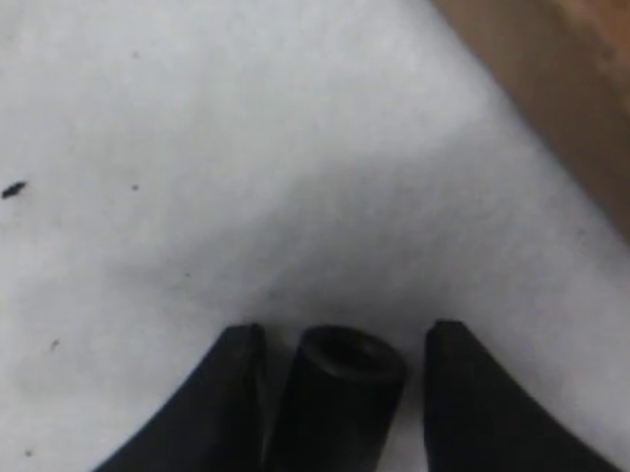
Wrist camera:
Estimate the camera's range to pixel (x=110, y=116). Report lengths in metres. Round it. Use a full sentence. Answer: The distance from the camera to pixel (x=110, y=116) is 0.12m.
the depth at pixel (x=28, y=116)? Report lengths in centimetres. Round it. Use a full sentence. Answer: In this image, the depth of pixel (x=28, y=116) is roughly 11cm.
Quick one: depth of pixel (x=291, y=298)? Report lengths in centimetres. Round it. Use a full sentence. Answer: Pixel (x=291, y=298) sits 13cm from the camera.
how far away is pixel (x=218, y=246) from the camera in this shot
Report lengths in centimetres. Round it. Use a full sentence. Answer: The z-distance from the camera to pixel (x=218, y=246) is 12cm.
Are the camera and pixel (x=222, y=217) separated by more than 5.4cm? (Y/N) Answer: Y
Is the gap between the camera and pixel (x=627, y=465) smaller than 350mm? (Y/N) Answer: Y
